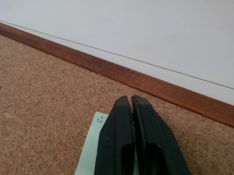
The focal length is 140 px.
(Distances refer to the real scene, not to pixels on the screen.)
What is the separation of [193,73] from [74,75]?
0.122 meters

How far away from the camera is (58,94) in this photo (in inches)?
4.99

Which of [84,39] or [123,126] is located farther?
[84,39]

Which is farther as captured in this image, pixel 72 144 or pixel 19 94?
pixel 19 94

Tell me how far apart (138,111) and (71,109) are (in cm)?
6.2

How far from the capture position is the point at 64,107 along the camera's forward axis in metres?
0.118

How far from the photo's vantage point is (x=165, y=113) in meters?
0.112

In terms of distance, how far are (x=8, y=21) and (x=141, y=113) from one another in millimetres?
278

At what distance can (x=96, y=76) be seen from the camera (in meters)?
0.139

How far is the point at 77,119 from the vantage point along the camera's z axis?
11.2 cm

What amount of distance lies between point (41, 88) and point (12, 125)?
3.8cm

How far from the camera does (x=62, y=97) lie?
12.5 centimetres

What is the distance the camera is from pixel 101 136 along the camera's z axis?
2.61 inches

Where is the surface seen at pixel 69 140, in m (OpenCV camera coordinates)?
(-0.033, 0.038, 0.102)

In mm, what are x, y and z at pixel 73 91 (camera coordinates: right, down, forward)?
(-37, 4, 128)

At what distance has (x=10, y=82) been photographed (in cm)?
13.7

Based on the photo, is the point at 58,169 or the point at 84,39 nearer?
the point at 58,169
